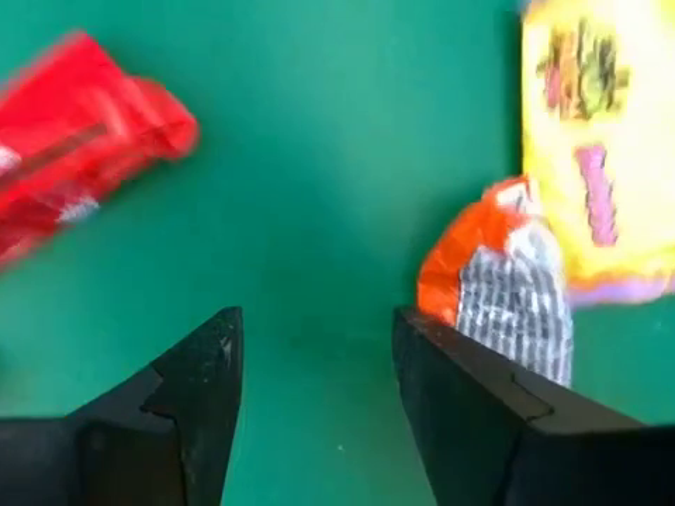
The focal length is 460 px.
1. To push the yellow packet at pixel (623, 146) off the farther of the photo's left and right edges, which side of it do I poke, right or left?
right
2. Consider two statements: the red packet at pixel (13, 174) is to the right of the orange-red packet at pixel (502, 294), and the red packet at pixel (13, 174) is to the left of the orange-red packet at pixel (502, 294). Which statement holds, the first claim or the second claim?
the second claim
3. To shift a zoomed-in viewing window from the red packet at pixel (13, 174) over to the orange-red packet at pixel (502, 294), would the window move right or left?
right
4. Ranking the objects by how close they appear to the image's bottom edge, closest first, does the orange-red packet at pixel (502, 294) rank above the yellow packet at pixel (623, 146)?
yes
5. Of the two sideways gaps around the yellow packet at pixel (623, 146), is the gap to the left border the smaller one?
no
